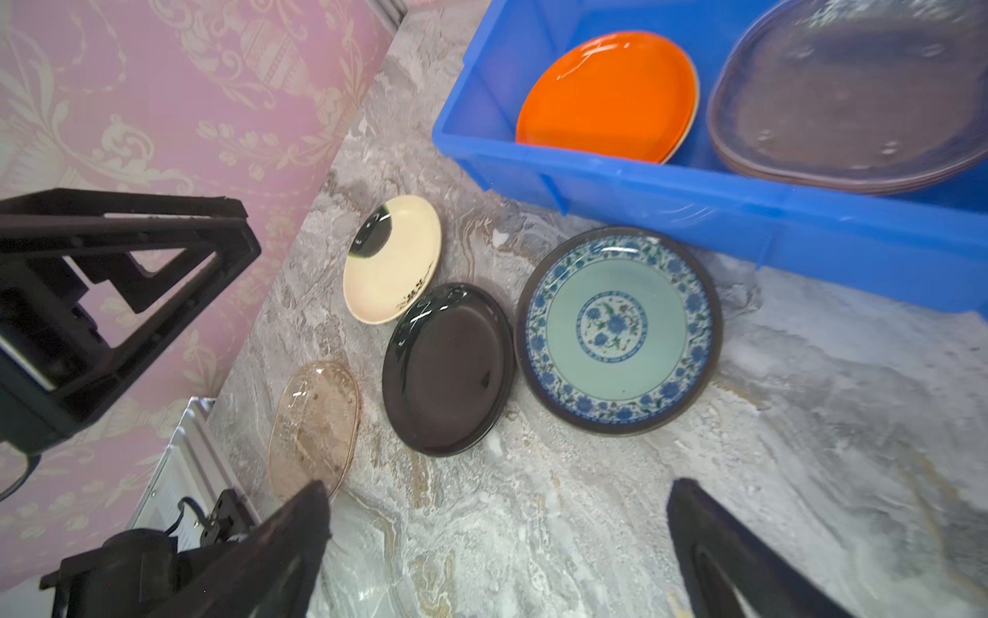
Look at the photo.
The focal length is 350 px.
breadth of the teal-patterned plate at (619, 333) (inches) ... 5.8
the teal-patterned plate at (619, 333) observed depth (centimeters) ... 27.0
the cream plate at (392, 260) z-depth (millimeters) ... 424
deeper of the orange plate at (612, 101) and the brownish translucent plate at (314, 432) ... brownish translucent plate
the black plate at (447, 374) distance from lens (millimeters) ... 331
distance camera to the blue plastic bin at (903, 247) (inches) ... 6.1
